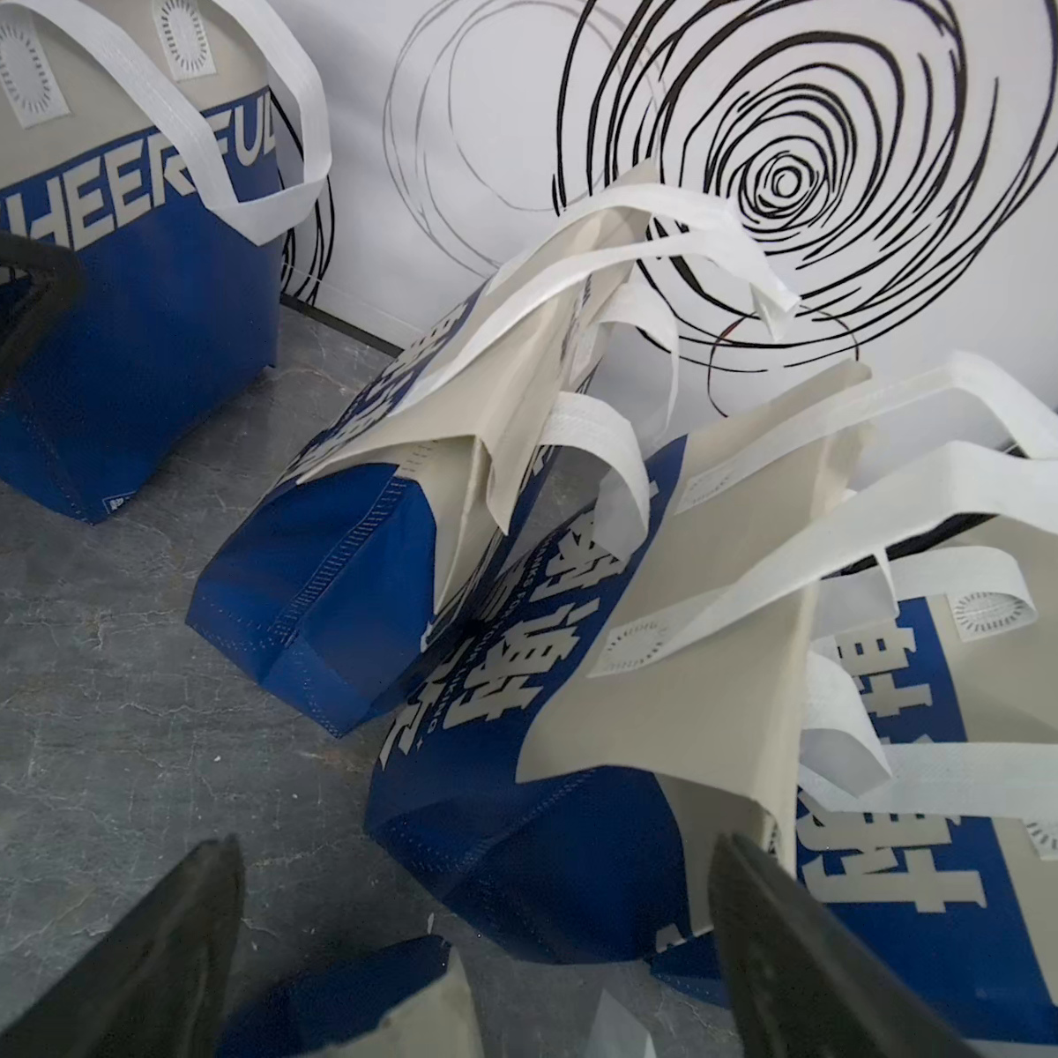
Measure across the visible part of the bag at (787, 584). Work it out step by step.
Actual size ≈ 32.1 cm
Edges: (457, 911), (1002, 372)
Size in pixels = √((1002 − 457)² + (911 − 372)²) = 767 px
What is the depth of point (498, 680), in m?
0.243
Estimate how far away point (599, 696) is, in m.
0.184
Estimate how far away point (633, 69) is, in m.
0.392
